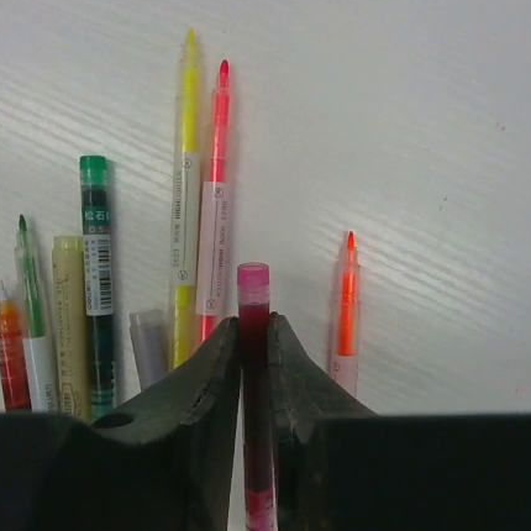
Say how far the tool tip is from the magenta pen at column 253, row 288. [m] Leave out the unit.
0.016
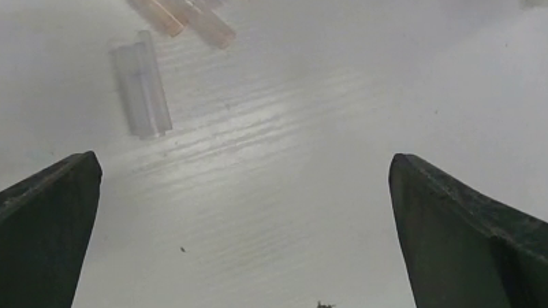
Say how far the tool tip is from the loose pen caps at column 156, row 8. [m] Leave out the unit.
0.099
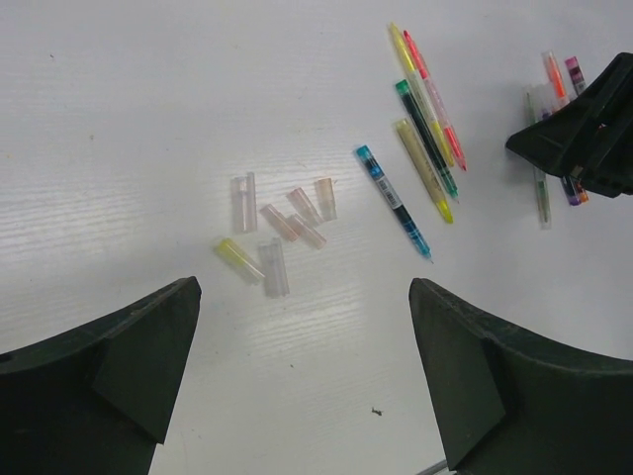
Say how far the tool tip is from the capped pens at column 543, row 200. [m] Leave out the unit.
0.366
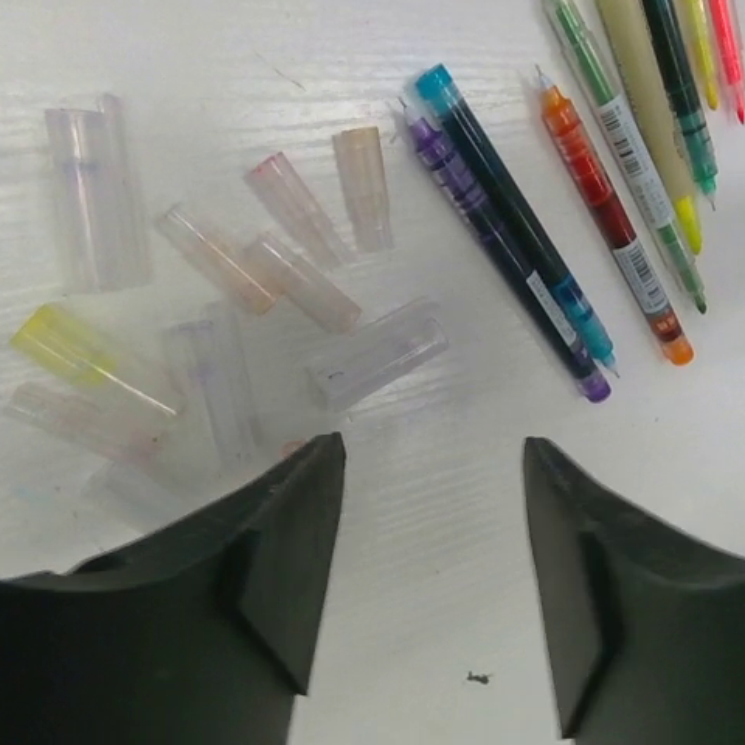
Say how far the tool tip is from the pens at column 517, row 230. [m] Leave out the unit.
0.076
